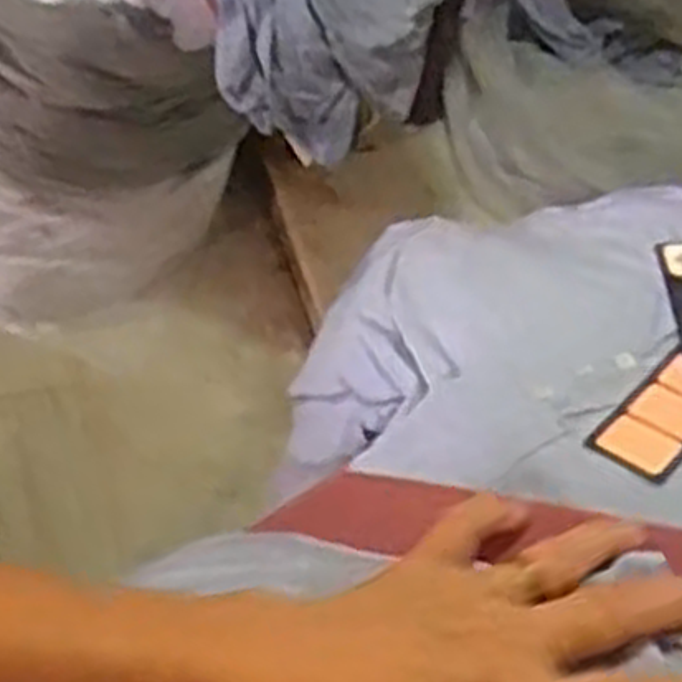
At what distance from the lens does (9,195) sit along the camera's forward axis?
1.465 m

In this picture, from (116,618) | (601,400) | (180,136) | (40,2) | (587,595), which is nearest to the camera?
(116,618)

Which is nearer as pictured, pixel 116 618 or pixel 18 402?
pixel 116 618

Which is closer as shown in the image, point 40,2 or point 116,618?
point 116,618

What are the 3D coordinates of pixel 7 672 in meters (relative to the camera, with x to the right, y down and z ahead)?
(-0.103, 0.102, 0.385)

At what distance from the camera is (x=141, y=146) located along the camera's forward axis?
1461 millimetres

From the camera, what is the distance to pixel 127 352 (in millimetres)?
1592

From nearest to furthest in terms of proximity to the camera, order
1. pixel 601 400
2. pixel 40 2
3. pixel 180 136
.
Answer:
pixel 601 400
pixel 40 2
pixel 180 136

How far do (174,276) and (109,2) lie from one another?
502 mm

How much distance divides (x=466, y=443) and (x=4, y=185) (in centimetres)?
91.9

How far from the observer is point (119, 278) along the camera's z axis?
1.593 metres

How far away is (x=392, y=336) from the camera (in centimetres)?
80.1

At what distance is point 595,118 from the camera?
1.687 meters

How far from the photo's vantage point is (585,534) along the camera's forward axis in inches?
19.52

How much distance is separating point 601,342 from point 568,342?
18 mm

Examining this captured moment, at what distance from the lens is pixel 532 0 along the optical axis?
5.633ft

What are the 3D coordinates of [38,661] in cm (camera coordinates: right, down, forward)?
(-9.4, 9.9, 38.7)

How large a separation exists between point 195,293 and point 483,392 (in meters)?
0.963

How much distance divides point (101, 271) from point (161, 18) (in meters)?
0.435

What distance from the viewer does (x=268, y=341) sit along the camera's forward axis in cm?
158.7

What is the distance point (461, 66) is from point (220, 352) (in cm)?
55.8

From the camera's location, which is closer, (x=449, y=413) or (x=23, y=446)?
(x=449, y=413)

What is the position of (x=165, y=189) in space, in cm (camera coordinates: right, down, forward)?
(-22.4, -19.4, 156.6)
